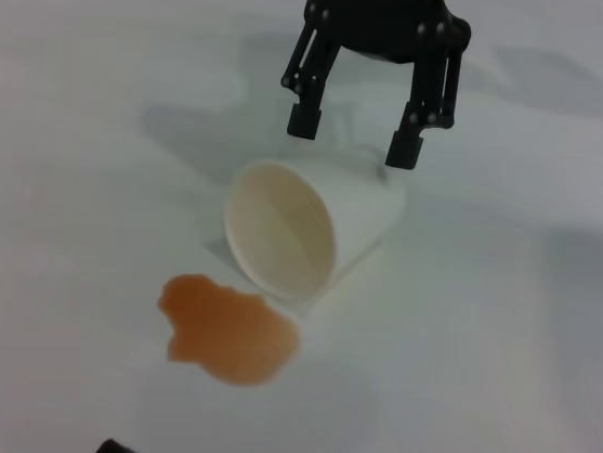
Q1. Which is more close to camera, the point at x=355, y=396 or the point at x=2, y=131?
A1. the point at x=355, y=396

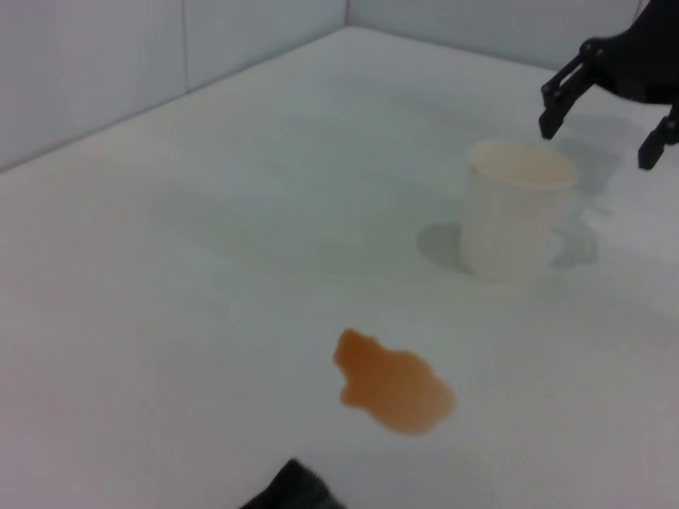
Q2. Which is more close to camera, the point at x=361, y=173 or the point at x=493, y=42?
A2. the point at x=361, y=173

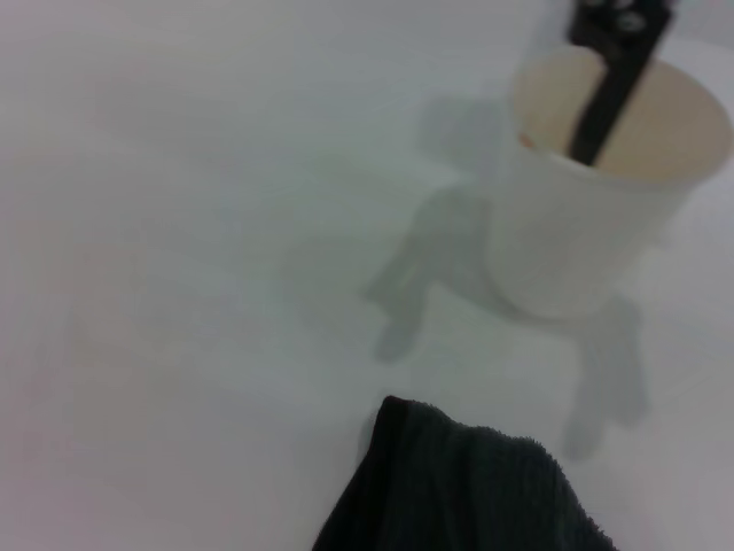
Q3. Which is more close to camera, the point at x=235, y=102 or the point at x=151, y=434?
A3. the point at x=151, y=434

